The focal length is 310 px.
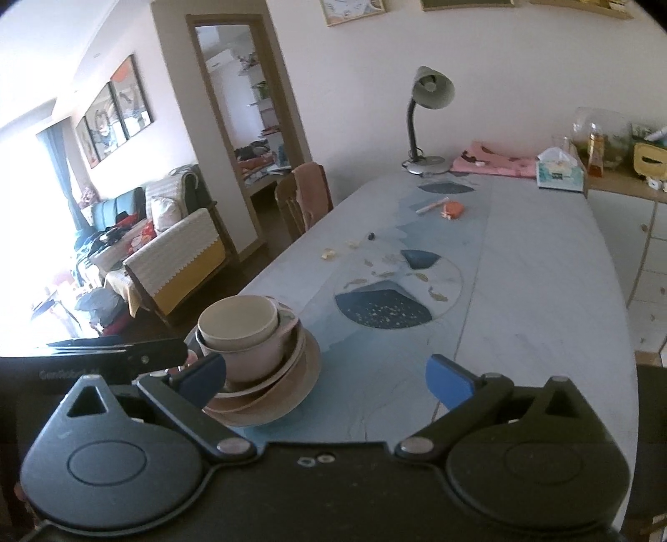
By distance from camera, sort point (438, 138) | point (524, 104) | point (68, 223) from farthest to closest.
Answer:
1. point (68, 223)
2. point (438, 138)
3. point (524, 104)

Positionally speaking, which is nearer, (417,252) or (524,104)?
(417,252)

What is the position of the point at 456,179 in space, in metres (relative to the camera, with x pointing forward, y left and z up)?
(0.983, -0.453, 0.370)

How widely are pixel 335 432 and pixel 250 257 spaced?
2.431 meters

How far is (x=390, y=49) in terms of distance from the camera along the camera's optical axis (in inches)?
41.06

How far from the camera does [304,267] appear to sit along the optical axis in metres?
0.733

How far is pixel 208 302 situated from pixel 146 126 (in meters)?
1.675

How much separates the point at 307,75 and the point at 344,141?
408 millimetres

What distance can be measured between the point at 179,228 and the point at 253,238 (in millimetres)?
841

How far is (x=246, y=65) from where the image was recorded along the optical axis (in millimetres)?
2807

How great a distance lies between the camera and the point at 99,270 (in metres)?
2.231

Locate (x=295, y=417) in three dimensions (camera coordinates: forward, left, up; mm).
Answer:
(406, 45, -185)

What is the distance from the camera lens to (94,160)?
3.012 meters

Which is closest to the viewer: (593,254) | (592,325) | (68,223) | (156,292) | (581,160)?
(592,325)

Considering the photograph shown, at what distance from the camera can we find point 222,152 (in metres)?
2.278

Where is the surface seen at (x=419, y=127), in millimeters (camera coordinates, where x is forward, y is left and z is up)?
(1229, -411, 706)

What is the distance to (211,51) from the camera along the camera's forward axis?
2.730 m

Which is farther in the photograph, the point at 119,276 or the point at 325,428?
the point at 119,276

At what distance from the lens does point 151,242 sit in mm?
1800

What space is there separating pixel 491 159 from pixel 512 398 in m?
1.284

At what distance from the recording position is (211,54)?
9.079ft

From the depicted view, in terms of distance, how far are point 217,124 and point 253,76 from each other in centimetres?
129.3

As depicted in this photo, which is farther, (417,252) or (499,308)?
(417,252)
